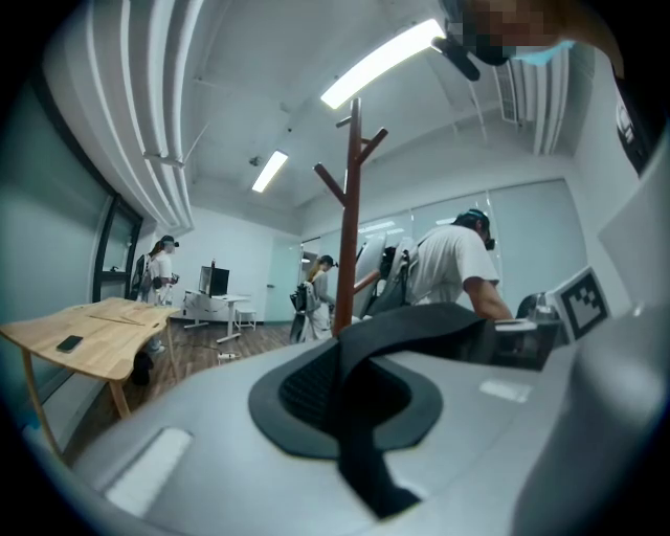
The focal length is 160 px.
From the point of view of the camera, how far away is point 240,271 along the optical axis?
137.32 inches

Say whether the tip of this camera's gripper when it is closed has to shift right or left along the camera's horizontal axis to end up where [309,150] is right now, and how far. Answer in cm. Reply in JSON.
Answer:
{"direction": "left", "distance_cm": 50.3}

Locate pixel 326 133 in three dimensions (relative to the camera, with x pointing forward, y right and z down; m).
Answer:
(2.137, -0.167, -2.135)

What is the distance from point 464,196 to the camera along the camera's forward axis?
1759 mm

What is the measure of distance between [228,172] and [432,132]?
417.9 cm

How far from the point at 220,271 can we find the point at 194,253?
44.64 inches

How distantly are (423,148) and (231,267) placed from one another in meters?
4.675

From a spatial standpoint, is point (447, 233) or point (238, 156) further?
point (238, 156)

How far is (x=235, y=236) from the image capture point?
345.4 cm

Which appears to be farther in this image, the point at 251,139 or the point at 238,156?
the point at 238,156

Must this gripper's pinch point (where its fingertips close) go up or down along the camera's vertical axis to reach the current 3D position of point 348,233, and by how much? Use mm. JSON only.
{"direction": "up", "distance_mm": 111}

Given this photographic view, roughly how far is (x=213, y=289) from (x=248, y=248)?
5.374 ft

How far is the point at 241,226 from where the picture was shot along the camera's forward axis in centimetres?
356.2

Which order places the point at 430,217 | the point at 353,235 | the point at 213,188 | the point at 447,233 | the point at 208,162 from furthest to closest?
the point at 213,188 → the point at 208,162 → the point at 430,217 → the point at 447,233 → the point at 353,235

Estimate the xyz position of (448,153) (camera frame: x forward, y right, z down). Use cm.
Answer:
(187.2, 176.9, -175.5)

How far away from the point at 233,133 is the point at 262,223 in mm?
2324

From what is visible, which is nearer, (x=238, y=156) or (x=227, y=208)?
(x=238, y=156)

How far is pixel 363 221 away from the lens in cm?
304.3

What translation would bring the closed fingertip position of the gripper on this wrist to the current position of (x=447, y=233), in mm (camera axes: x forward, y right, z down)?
(479, 467, -184)

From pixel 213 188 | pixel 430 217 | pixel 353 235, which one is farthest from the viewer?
pixel 213 188

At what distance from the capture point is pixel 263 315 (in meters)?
3.757

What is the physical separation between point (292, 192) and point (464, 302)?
167.27 inches

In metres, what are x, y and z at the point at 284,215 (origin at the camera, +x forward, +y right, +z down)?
(4.393, -1.527, -1.446)

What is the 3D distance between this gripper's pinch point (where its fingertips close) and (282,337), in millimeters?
3617

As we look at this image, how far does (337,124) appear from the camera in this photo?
45.2cm

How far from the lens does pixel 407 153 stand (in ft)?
7.920

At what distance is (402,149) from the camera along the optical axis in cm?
245.0
